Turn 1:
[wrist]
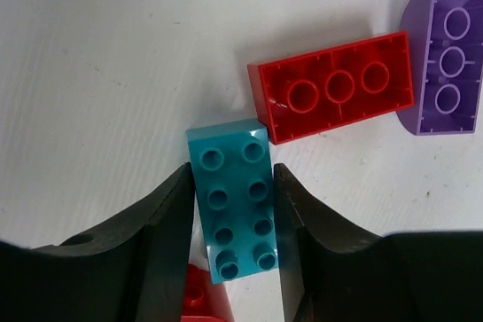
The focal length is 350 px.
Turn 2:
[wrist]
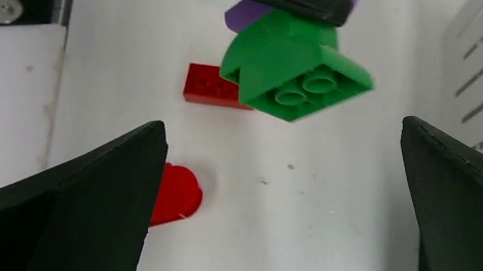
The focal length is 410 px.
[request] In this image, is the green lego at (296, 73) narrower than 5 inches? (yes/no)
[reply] yes
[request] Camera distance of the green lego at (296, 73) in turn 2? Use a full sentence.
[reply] The green lego at (296, 73) in turn 2 is at a depth of 6.3 inches.
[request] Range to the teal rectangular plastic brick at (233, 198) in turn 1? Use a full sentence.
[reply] The range from the camera to the teal rectangular plastic brick at (233, 198) in turn 1 is 5.5 inches.
